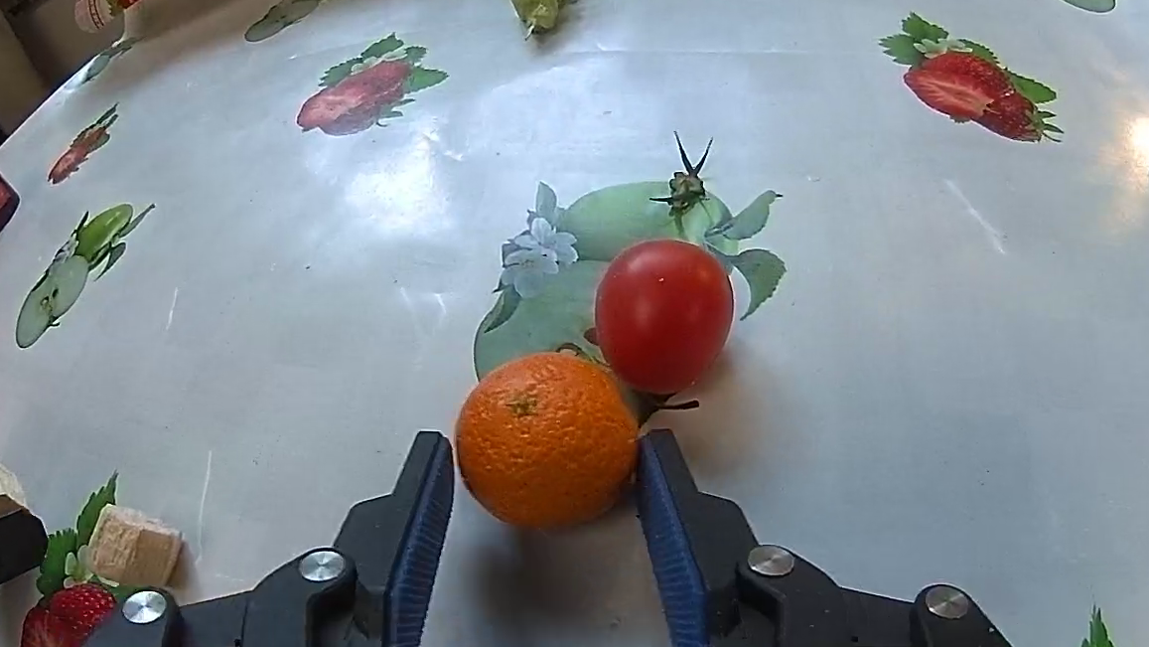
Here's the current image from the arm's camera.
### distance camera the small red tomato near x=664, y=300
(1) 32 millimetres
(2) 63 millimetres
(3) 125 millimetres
3

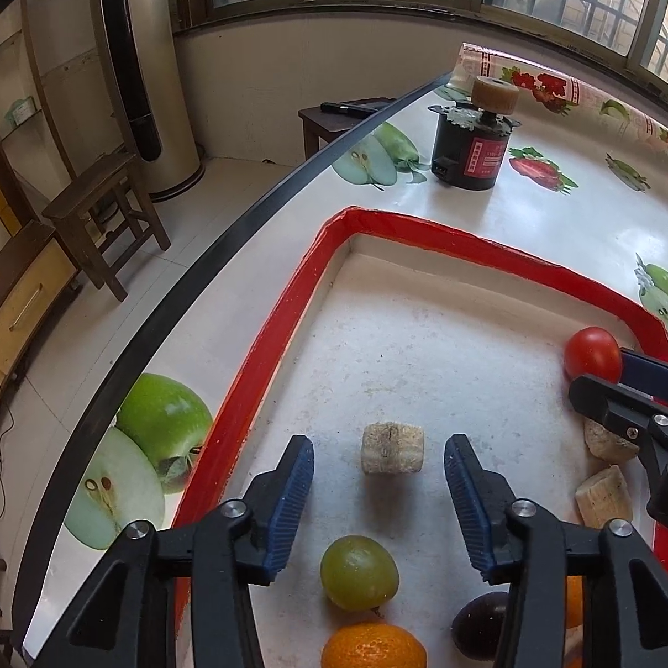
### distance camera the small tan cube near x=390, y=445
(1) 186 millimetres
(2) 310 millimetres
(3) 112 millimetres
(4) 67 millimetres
3

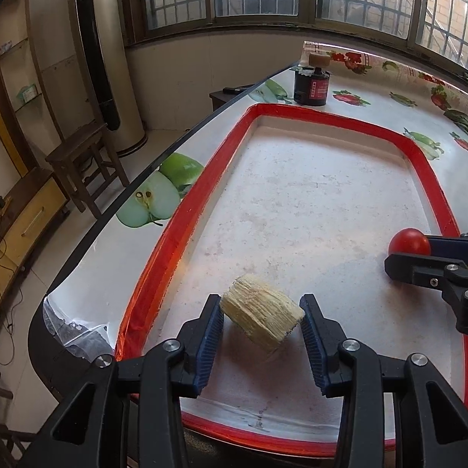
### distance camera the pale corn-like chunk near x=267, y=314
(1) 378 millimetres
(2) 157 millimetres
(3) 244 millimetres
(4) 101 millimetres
4

